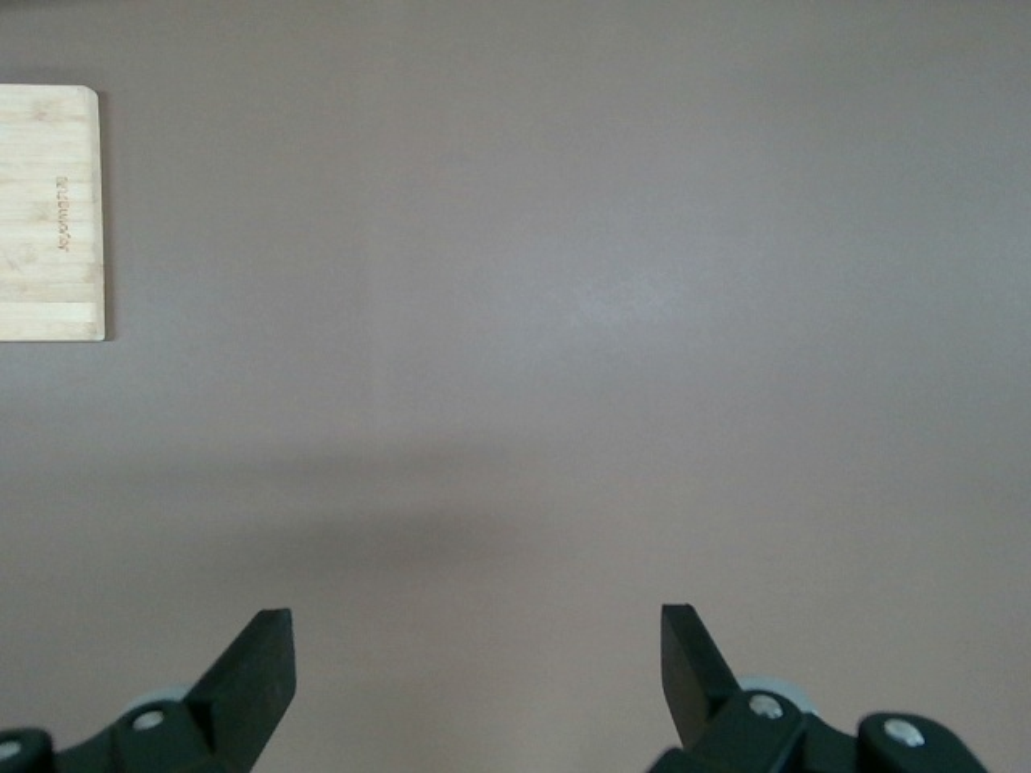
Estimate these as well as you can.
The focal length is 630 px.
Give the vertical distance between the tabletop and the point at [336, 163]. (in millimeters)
0 millimetres
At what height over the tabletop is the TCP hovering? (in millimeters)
453 millimetres
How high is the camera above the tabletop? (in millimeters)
614 millimetres
